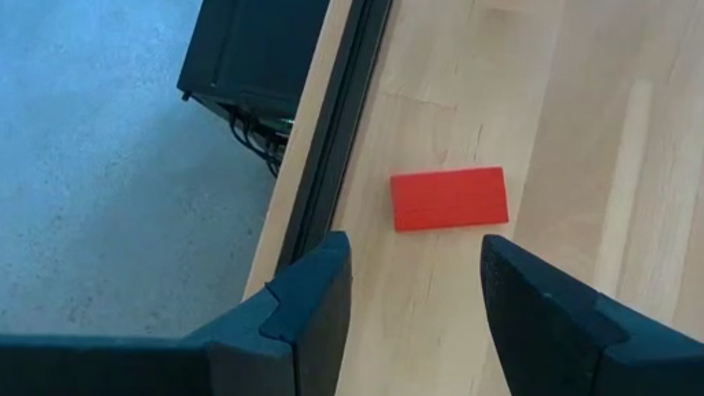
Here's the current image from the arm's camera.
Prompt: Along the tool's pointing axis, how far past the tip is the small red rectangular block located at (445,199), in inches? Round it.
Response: 5

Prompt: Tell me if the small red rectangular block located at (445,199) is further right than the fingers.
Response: yes

